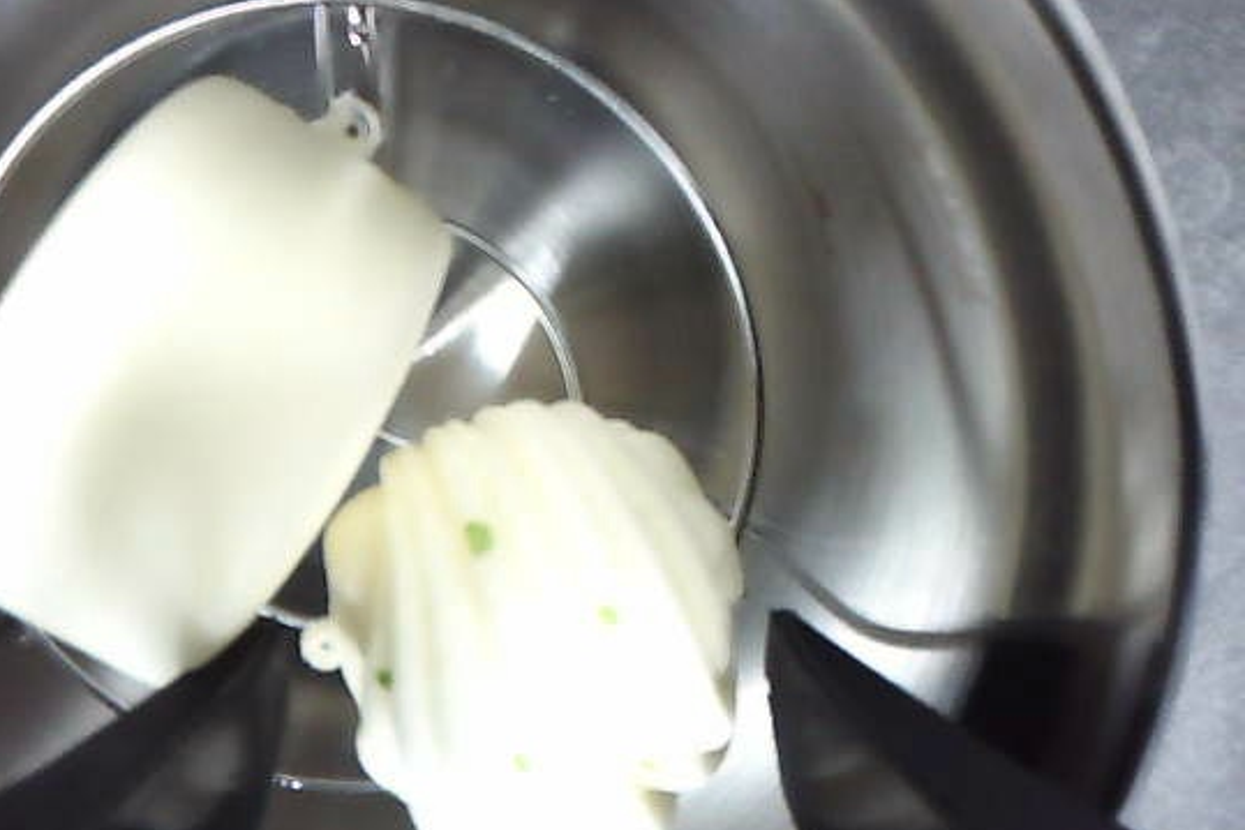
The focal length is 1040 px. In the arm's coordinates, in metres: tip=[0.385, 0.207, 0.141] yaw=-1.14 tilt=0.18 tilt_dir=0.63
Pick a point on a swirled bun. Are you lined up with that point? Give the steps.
Swirled bun: at (543, 634)
Spot straight below the gripper: (532, 649)
Offset right in the picture ≈ 0.001 m
Offset up in the picture ≈ 0.005 m
Picture right, in the arm's axes = (cos(yaw), sin(yaw)) = (cos(-1.14), sin(-1.14)) = (0.418, -0.909)
Picture up, in the arm's axes = (-sin(yaw), cos(yaw)) = (0.909, 0.418)
Move = offset right × picture right + offset up × picture up = 0.001 × (0.418, -0.909) + 0.005 × (0.909, 0.418) = (0.005, 0.001) m
Target = tip + move = (0.385, 0.207) + (0.005, 0.001) = (0.390, 0.208) m
Length of the move = √(0.005² + 0.001²) = 0.005 m
Lined up (within 0.02 m)? 0.005 < 0.02, so yes
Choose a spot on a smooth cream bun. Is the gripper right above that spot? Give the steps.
Smooth cream bun: at (172, 438)
Spot straight below the gripper: (532, 649)
Offset right in the picture ≈ -0.034 m
Offset up in the picture ≈ 0.029 m
Picture right, in the arm's axes = (cos(yaw), sin(yaw)) = (cos(-1.14), sin(-1.14)) = (0.418, -0.909)
Picture up, in the arm's axes = (-sin(yaw), cos(yaw)) = (0.909, 0.418)
Move = offset right × picture right + offset up × picture up = -0.034 × (0.418, -0.909) + 0.029 × (0.909, 0.418) = (0.012, 0.043) m
Target = tip + move = (0.385, 0.207) + (0.012, 0.043) = (0.397, 0.250) m
Length of the move = √(0.012² + 0.043²) = 0.045 m
Lined up (within 0.02 m)? 0.045 ≥ 0.02, so no
